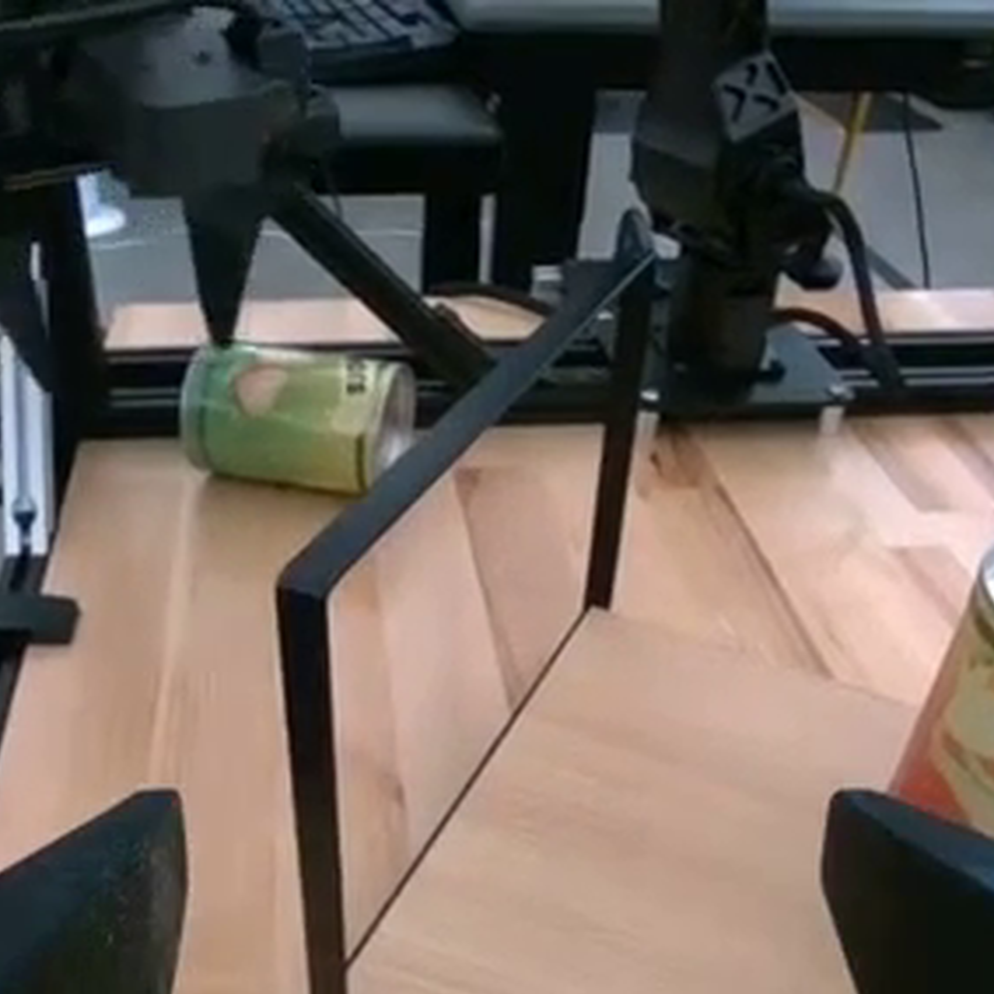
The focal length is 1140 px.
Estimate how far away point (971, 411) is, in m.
0.655
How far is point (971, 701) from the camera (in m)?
0.281
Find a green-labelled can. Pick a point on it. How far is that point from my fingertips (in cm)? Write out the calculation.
Where the fingertips would meet: pixel (524, 828), depth ≈ 10.9 cm
Green-labelled can: pixel (295, 414), depth ≈ 54.3 cm
Ahead = object depth - fingertip depth = 54.3 - 10.9 = 43.4 cm
Right of the fingertips ≈ -6.7 cm
Down from the fingertips ≈ -12.4 cm
Straight-line distance = √(ahead² + right² + down²) = √(43.4² + (-6.7)² + (-12.4)²) = 45.6 cm
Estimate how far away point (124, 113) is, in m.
0.369
